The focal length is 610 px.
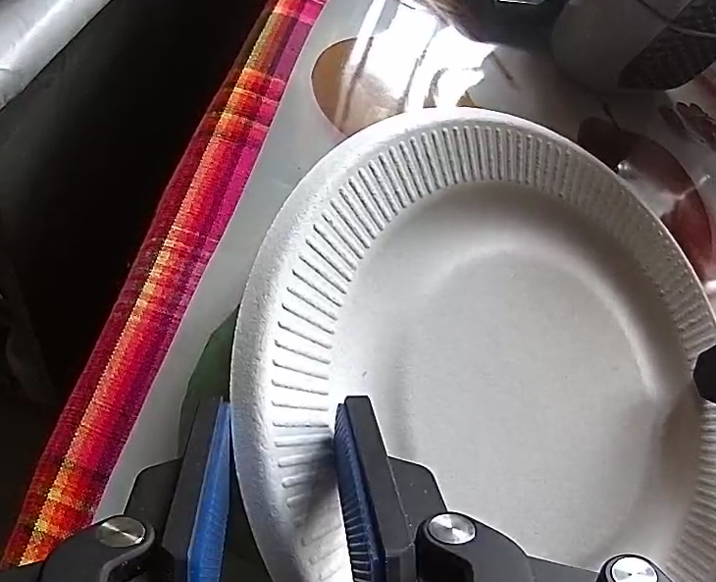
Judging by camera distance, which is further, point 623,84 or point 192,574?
point 623,84

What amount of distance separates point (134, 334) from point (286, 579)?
7.1 cm

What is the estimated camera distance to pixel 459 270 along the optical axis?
16.6 cm

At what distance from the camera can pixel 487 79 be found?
23.3cm

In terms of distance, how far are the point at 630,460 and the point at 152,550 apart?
14.3 centimetres

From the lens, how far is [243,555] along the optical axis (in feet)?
0.42

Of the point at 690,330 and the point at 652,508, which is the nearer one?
the point at 652,508

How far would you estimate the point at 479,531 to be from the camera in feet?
0.26

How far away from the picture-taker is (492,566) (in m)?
0.07

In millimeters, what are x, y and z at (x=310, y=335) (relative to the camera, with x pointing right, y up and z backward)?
(-10, -10, -131)

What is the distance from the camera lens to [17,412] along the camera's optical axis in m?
0.61

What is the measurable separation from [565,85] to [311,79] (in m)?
0.13

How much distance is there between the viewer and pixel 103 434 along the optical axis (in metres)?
0.13

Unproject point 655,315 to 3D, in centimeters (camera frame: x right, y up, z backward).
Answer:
(10.0, -0.9, -18.5)

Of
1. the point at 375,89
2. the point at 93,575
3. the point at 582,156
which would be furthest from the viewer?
the point at 375,89

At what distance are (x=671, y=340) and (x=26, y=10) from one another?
0.836 ft

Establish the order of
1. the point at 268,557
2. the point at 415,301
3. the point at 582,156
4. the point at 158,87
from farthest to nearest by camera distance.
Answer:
the point at 158,87, the point at 582,156, the point at 415,301, the point at 268,557

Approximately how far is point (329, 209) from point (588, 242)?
0.09 meters

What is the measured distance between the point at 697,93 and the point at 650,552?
0.29m

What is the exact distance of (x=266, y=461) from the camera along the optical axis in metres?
0.11

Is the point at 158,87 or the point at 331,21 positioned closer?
the point at 331,21

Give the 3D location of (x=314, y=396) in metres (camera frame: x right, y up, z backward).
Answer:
(-0.009, -0.023, -0.128)

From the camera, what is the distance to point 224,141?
0.578 ft
